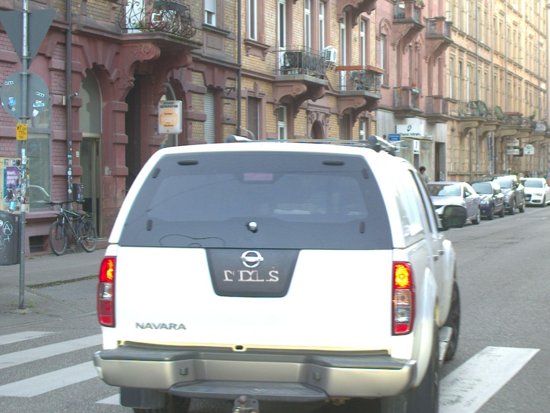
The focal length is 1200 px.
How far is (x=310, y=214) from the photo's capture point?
20.4 ft

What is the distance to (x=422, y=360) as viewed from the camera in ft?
20.9

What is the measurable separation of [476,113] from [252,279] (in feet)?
191

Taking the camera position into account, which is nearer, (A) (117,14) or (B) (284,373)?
(B) (284,373)

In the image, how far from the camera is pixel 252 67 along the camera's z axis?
1294 inches

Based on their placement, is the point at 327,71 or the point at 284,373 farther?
the point at 327,71

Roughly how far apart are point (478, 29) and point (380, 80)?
969 inches

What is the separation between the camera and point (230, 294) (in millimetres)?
6212

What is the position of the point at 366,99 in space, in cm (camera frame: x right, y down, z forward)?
(315, -368, 4163)

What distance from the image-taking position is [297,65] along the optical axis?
37.1m

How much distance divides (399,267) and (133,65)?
20.5 m

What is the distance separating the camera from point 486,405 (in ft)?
27.4

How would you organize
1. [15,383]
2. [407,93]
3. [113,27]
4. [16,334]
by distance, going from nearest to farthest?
[15,383] < [16,334] < [113,27] < [407,93]

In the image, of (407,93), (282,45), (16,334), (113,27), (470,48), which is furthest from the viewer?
(470,48)

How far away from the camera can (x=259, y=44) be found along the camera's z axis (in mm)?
33582

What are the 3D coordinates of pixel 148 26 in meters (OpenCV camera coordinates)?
(-2.74, -3.86, 26.12)

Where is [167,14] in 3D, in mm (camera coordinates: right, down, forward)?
(-2470, -4395, 27782)

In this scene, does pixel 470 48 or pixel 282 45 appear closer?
pixel 282 45

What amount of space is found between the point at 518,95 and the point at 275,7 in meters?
44.8

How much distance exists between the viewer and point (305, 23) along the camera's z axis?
1471 inches

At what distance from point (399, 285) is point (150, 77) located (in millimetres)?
22024

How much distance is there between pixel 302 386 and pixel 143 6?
21.8 m

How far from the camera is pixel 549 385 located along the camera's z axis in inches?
360
